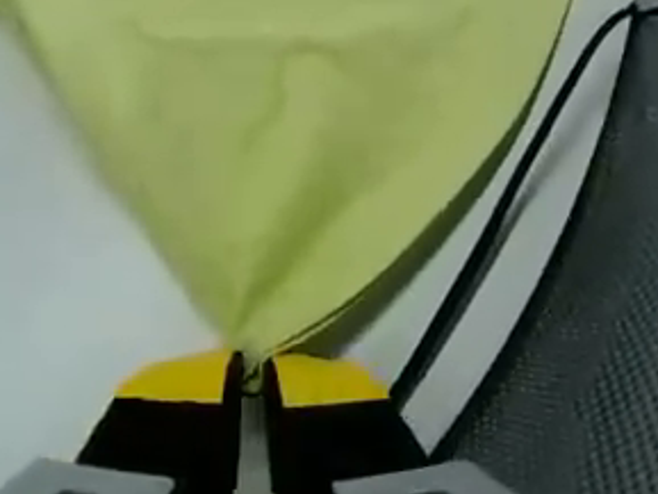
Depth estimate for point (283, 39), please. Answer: I'd estimate 17.3 cm.
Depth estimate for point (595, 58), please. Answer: I'd estimate 19.1 cm.
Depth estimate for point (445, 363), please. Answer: I'd estimate 13.6 cm.
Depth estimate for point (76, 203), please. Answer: I'd estimate 14.3 cm.
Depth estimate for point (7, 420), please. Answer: I'd estimate 11.5 cm.
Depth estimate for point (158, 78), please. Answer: I'd estimate 16.1 cm.
